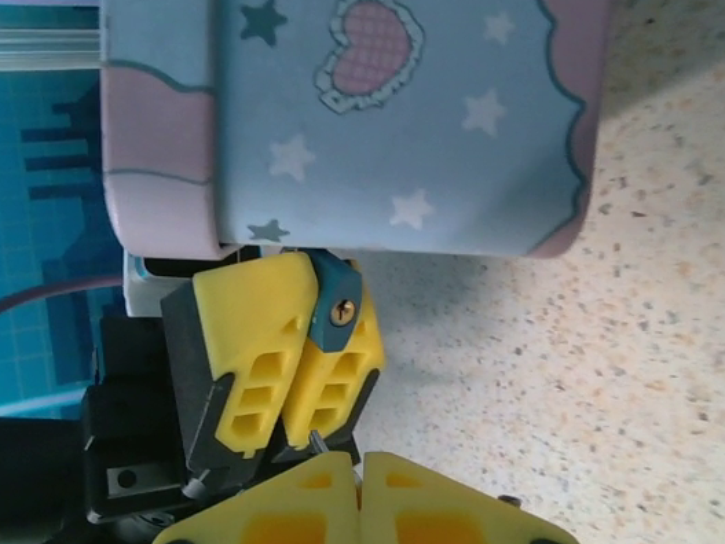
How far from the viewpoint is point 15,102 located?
76.0cm

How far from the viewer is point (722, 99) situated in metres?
0.121

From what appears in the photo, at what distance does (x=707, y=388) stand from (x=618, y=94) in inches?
3.16

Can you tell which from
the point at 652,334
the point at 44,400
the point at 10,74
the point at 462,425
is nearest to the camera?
the point at 652,334

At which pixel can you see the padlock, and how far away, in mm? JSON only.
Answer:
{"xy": [334, 307], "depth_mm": 147}

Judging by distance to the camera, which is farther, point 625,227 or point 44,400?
point 44,400

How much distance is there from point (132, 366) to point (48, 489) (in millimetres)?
72

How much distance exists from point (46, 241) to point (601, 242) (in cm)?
78.0

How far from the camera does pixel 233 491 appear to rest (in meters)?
0.182

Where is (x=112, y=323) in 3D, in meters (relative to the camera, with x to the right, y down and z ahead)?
(-0.091, 0.019, 0.193)

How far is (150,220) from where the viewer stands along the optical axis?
88 millimetres

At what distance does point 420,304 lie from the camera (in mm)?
285

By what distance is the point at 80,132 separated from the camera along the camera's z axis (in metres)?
0.782

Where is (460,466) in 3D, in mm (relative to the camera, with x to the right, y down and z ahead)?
(49, 97, 267)

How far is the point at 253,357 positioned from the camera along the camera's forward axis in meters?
0.147

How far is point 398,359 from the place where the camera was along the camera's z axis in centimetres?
32.6

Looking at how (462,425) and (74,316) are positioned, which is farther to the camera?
(74,316)

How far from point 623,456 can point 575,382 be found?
2.7cm
